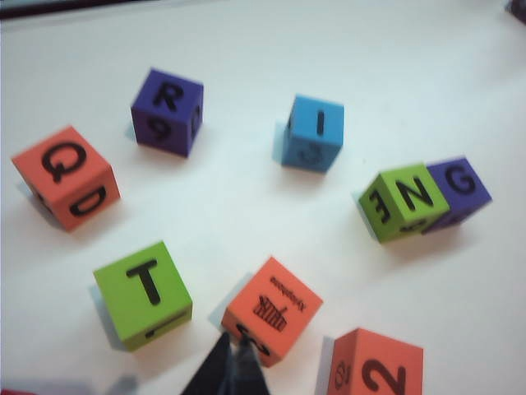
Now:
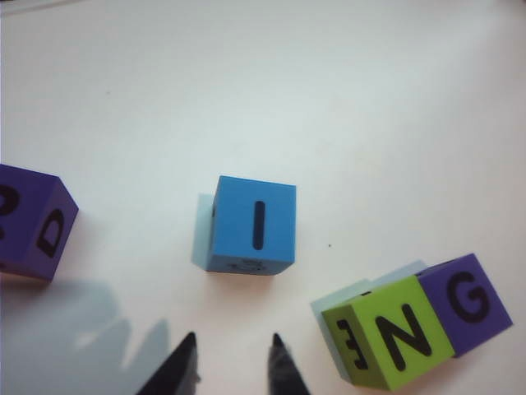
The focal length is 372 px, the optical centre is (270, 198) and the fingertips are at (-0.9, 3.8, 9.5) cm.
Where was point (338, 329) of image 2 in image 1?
[370, 202]
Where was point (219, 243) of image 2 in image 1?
[296, 130]
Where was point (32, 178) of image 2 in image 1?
[189, 84]
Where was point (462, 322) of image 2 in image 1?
[455, 193]
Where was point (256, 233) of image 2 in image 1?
[318, 127]
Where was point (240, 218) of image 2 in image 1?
[308, 118]
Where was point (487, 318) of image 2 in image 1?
[473, 193]
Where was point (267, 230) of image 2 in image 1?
[325, 126]
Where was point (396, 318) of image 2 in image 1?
[409, 184]
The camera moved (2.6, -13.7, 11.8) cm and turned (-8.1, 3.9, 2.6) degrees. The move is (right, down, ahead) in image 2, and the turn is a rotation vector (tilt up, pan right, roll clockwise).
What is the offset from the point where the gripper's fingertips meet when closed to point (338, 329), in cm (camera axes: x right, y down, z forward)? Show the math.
Same point in image 1: (370, 202)
Lens distortion: small
Without the rotation = (370, 202) rotated by (8.1, -3.9, -2.6) degrees = (343, 146)
Parallax in y = 146 - 329 = -183 px
Pixels from centre = 146 - 198 = -52 px
Depth = (focal length · move down - pixels from centre · move ahead) / parallax = (372 · (-13.7) - (-52) · 11.8) / (-183) = (-5096.4 - (-613.6)) / (-183) = -4482.8 / (-183) = 24.5 cm
Right of the camera = (x - centre x) · depth / focal length = (338 - 270) · 24.5 / 372 = 4.5 cm
Down from the camera = (y - centre y) · depth / focal length = (329 - 198) · 24.5 / 372 = 8.6 cm
From the fingertips = (right, down, depth) - fingertips = (4.5, 8.6, 24.5) - (-0.9, 3.8, 9.5) = (5.4, 4.8, 15.0) cm
Would the fingertips close on that exact spot? no
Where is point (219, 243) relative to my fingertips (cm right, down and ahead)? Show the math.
Same point in image 1: (296, 130)
Lens distortion: small
Without the rotation = (296, 130) rotated by (8.1, -3.9, -2.6) degrees = (267, 73)
Parallax in y = 73 - 243 = -170 px
Pixels from centre = 73 - 198 = -125 px
Depth = (focal length · move down - pixels from centre · move ahead) / parallax = (372 · (-13.7) - (-125) · 11.8) / (-170) = (-5096.4 - (-1475)) / (-170) = -3621.4 / (-170) = 21.3 cm
Right of the camera = (x - centre x) · depth / focal length = (219 - 270) · 21.3 / 372 = -2.9 cm
Down from the camera = (y - centre y) · depth / focal length = (243 - 198) · 21.3 / 372 = 2.6 cm
From the fingertips = (right, down, depth) - fingertips = (-2.9, 2.6, 21.3) - (-0.9, 3.8, 9.5) = (-2.0, -1.2, 11.8) cm
Would the fingertips close on that exact spot? no
